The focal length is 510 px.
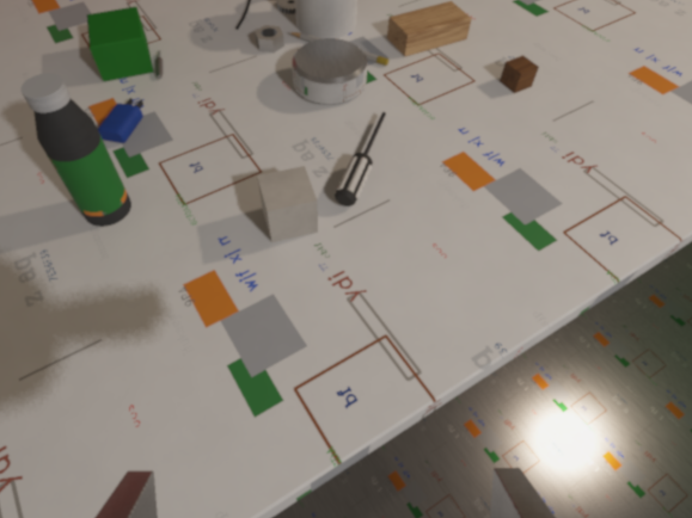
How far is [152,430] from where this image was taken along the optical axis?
0.359 m

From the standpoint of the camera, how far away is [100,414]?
364 mm

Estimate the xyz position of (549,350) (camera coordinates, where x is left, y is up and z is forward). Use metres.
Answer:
(-0.497, -0.225, 1.280)

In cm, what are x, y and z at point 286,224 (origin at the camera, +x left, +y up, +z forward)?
(5.3, 3.0, 44.5)

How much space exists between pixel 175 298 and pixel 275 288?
0.277 feet

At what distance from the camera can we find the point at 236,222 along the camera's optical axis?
0.471 metres

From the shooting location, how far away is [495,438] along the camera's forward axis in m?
1.151

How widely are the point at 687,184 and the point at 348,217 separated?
0.336 metres

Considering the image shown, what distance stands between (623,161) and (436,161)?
189 mm

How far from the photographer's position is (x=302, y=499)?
1064 mm

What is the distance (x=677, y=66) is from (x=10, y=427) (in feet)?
2.554

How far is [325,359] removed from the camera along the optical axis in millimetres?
395

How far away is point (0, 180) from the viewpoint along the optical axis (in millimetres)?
494

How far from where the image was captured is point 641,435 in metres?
1.168
